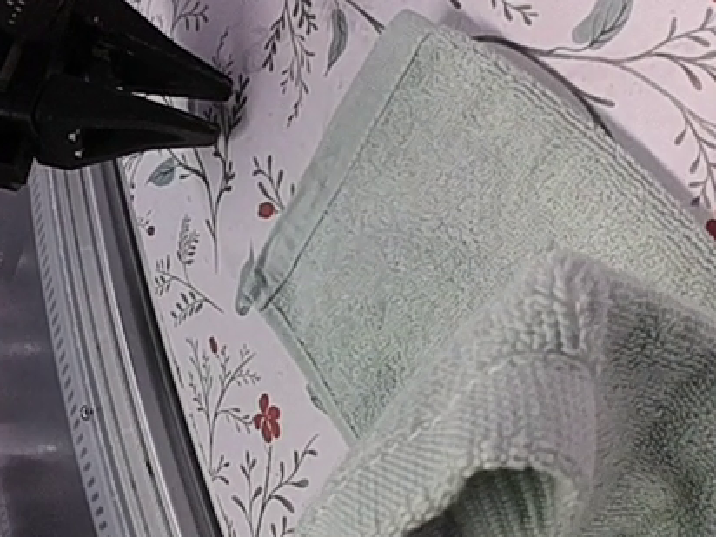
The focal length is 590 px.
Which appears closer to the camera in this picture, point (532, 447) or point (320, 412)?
point (532, 447)

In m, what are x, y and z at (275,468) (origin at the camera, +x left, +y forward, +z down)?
(0.033, 0.232, 0.082)

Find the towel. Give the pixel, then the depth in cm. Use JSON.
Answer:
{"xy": [485, 230], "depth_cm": 16.3}

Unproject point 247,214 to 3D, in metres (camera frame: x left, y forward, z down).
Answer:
(0.047, 0.250, -0.023)

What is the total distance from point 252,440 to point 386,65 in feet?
0.527

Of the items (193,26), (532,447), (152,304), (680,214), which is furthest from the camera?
(152,304)

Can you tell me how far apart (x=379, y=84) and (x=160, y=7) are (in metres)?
0.211

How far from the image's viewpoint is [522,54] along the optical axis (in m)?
0.162

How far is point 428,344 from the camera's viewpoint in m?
0.175

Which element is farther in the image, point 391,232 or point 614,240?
point 391,232

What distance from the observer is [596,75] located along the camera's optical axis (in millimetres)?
146

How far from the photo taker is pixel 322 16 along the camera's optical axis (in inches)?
8.71

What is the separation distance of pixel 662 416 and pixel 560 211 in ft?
0.188

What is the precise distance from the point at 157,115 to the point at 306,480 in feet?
0.522

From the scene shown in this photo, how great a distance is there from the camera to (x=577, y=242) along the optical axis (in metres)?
0.144

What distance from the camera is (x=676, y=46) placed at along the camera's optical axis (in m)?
0.130

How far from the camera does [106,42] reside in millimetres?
229

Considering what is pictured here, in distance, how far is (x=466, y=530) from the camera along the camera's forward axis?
87 millimetres
